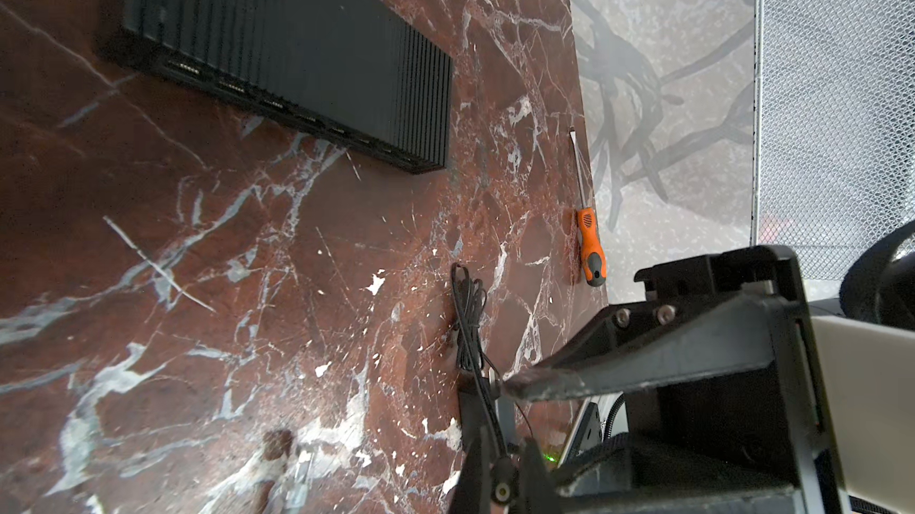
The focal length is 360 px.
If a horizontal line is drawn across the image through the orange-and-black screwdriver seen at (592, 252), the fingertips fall below it.
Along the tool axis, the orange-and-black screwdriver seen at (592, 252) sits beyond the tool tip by 36 cm.
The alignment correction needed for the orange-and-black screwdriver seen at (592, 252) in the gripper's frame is 12 cm right and 12 cm down.
